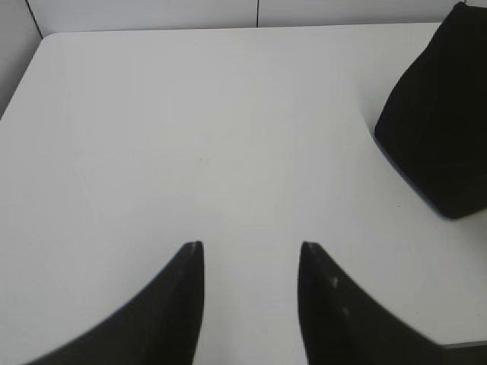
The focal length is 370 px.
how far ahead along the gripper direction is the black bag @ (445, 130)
Close to 260 millimeters.
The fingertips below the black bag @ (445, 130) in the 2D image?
Yes.
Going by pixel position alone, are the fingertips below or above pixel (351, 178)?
In the image, the fingertips are below pixel (351, 178).
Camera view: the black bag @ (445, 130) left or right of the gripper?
right
